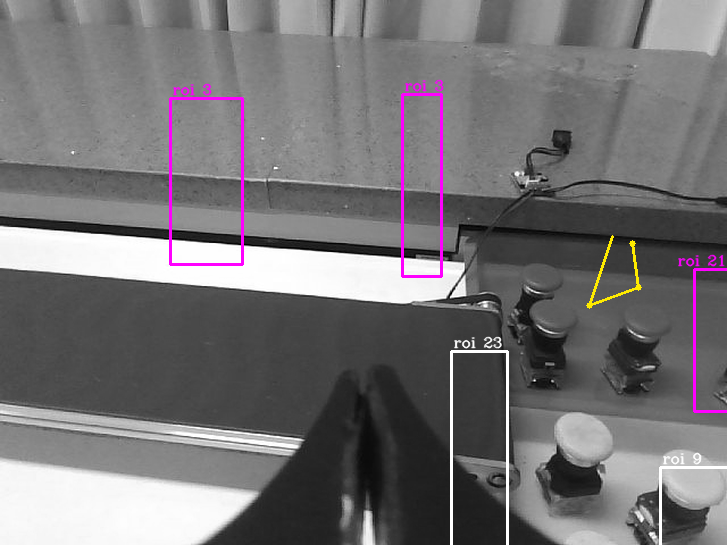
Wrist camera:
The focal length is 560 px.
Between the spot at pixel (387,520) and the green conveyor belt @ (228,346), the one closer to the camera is the spot at pixel (387,520).
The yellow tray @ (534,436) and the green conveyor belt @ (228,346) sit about 25.7cm from each other.
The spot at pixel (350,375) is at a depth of 10.8cm.
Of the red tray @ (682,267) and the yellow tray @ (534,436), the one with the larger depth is the red tray.
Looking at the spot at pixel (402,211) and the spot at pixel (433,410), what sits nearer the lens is the spot at pixel (433,410).
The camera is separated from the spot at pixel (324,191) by 62.1cm.
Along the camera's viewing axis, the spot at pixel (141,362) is 43.2cm out.
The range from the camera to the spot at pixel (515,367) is 52.0cm.
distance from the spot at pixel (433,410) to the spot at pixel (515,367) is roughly 15.2cm
